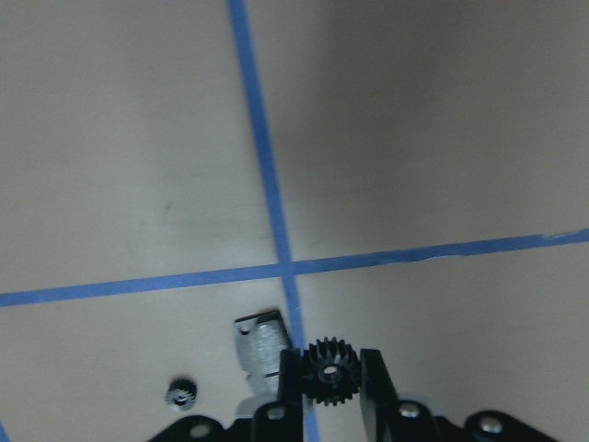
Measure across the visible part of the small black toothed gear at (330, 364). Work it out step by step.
True size ≈ 2.3 cm
Edges: (330, 340), (332, 403)
Apparent size = √((332 - 330)² + (403 - 340)²) = 63 px
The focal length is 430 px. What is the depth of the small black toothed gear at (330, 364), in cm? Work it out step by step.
Distance from the camera = focal length · true size / apparent size = 430 · 2.3 / 63 = 15.7 cm
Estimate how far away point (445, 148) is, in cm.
28.5
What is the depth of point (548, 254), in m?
0.317
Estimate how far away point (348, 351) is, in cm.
16.2
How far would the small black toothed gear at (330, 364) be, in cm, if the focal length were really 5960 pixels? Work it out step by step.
Distance from the camera = focal length · true size / apparent size = 5960 · 2.3 / 63 = 217.6 cm
